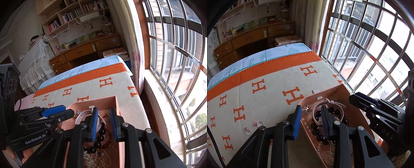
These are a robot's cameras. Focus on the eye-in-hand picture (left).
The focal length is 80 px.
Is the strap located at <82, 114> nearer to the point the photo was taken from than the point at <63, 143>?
No
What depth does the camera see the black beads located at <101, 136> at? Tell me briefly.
133 millimetres.
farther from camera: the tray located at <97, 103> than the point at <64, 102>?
No
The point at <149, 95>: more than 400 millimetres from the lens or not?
Yes
